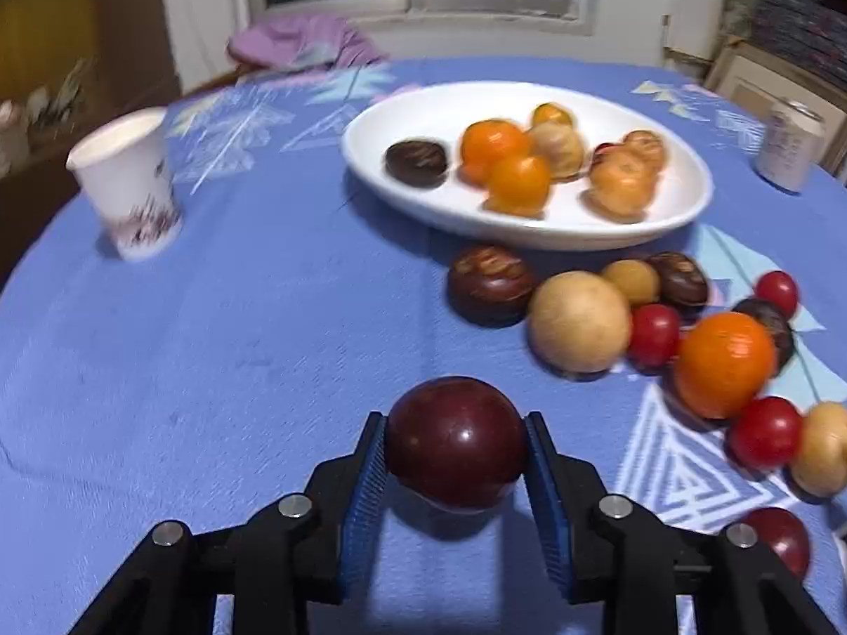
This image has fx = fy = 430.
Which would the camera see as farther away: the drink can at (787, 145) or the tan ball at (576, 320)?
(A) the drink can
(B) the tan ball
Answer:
(A)
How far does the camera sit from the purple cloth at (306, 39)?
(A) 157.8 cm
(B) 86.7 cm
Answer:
(B)
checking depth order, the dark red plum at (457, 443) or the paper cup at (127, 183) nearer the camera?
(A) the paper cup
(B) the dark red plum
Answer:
(B)
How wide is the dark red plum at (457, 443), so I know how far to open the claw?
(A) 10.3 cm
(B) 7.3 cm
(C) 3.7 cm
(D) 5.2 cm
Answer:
(C)
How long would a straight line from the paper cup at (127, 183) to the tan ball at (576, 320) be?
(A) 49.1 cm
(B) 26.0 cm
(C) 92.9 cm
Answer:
(B)
